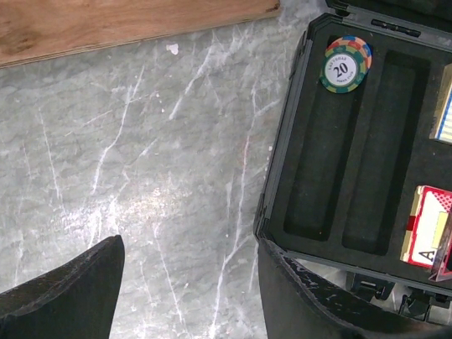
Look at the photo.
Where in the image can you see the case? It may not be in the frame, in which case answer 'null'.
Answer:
(x=370, y=151)
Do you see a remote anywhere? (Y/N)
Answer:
N
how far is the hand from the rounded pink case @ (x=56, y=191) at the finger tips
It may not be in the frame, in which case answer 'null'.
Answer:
null
